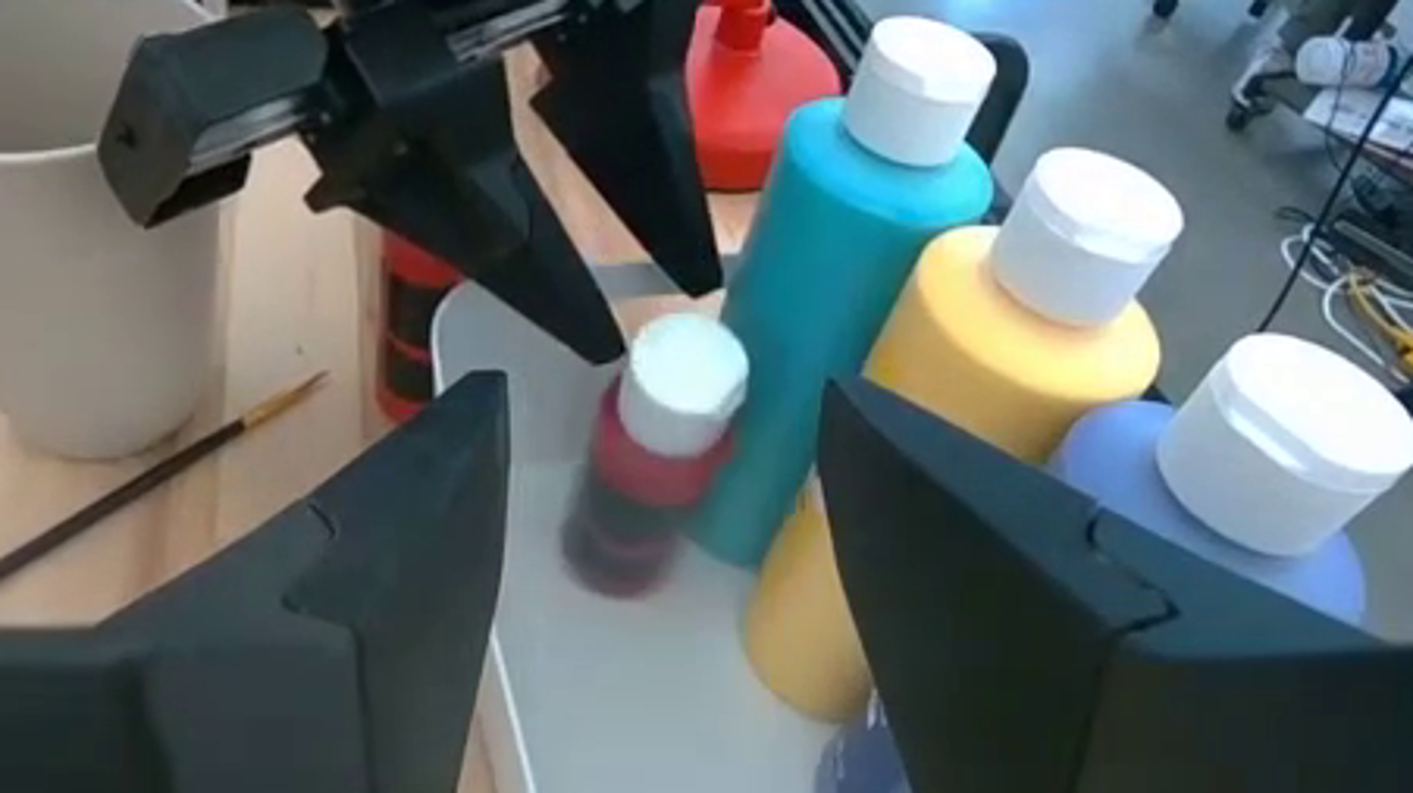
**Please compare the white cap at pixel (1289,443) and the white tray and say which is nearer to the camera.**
The white cap.

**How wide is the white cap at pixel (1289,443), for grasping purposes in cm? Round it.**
3 centimeters.

